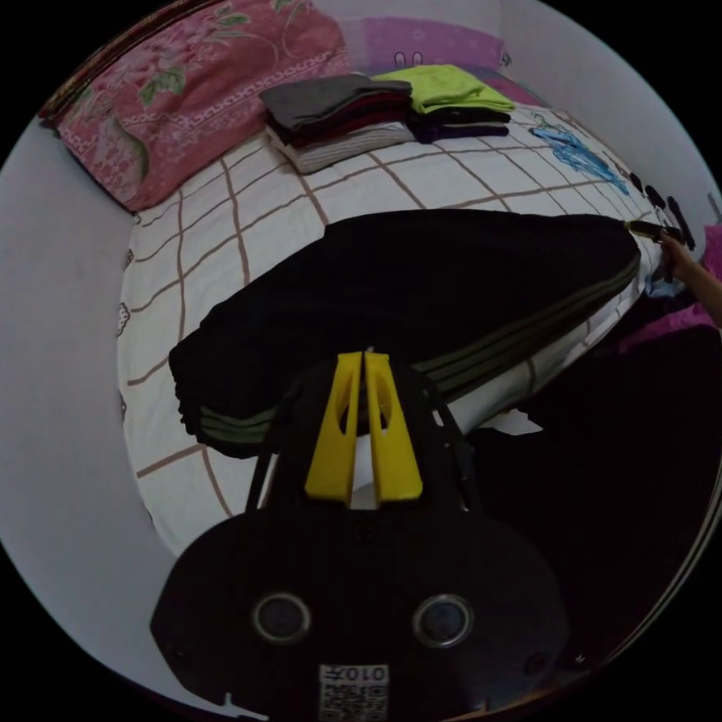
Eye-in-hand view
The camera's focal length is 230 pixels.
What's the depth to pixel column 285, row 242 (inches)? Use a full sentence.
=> In camera coordinates, pixel column 285, row 242 has a depth of 17.4 inches.
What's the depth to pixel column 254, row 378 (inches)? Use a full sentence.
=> In camera coordinates, pixel column 254, row 378 has a depth of 12.8 inches.
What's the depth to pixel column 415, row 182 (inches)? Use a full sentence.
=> In camera coordinates, pixel column 415, row 182 has a depth of 17.3 inches.
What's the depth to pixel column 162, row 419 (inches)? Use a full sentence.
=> In camera coordinates, pixel column 162, row 419 has a depth of 14.2 inches.
